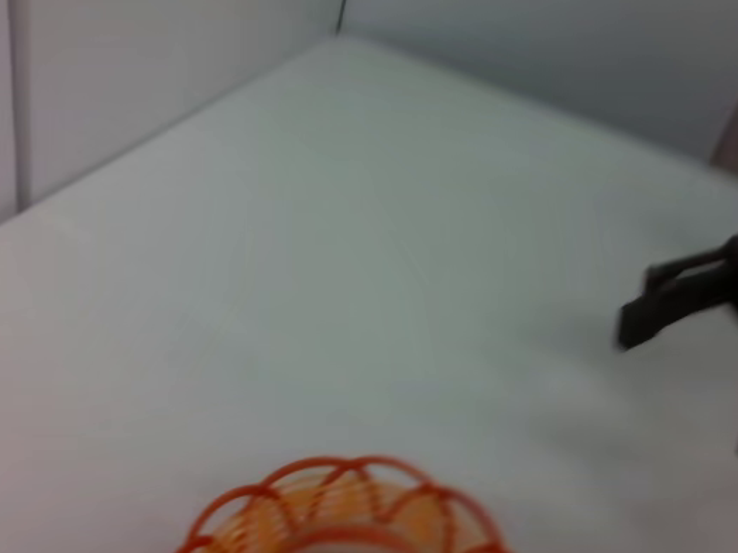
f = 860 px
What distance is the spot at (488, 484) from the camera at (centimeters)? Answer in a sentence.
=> The camera sees the spot at (488, 484) at a depth of 40.7 cm.
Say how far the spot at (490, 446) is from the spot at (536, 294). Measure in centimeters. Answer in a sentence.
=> As the crow flies, the spot at (490, 446) to the spot at (536, 294) is 14.7 cm.
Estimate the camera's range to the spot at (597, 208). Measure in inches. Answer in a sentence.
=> The distance from the camera to the spot at (597, 208) is 26.0 in.
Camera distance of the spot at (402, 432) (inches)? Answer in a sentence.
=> The camera is separated from the spot at (402, 432) by 16.6 in.
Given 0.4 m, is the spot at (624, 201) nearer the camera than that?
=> no
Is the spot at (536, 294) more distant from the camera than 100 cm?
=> no
